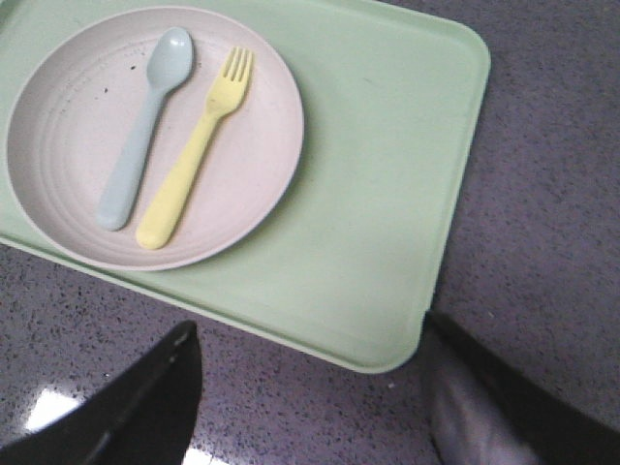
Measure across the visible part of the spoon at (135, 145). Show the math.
Actual size ~ 15.6 cm
Edges: (101, 227), (184, 30)
Apparent size = sqrt((184 - 101)**2 + (227 - 30)**2) = 214 px
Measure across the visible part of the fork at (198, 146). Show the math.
Actual size ~ 16.1 cm
Edges: (145, 248), (249, 50)
Apparent size = sqrt((249 - 145)**2 + (248 - 50)**2) = 224 px
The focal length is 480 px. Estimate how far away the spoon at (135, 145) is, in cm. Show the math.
Depth = focal length * actual size / apparent size = 480 * 15.6 / 214 = 35.0 cm
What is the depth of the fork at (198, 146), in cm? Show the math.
Depth = focal length * actual size / apparent size = 480 * 16.1 / 224 = 34.5 cm
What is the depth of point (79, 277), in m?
0.314
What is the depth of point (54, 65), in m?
0.340
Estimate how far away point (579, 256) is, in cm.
31.6
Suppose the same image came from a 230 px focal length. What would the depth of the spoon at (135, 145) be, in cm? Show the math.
Depth = focal length * actual size / apparent size = 230 * 15.6 / 214 = 16.8 cm
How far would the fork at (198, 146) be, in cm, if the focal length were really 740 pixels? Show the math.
Depth = focal length * actual size / apparent size = 740 * 16.1 / 224 = 53.2 cm
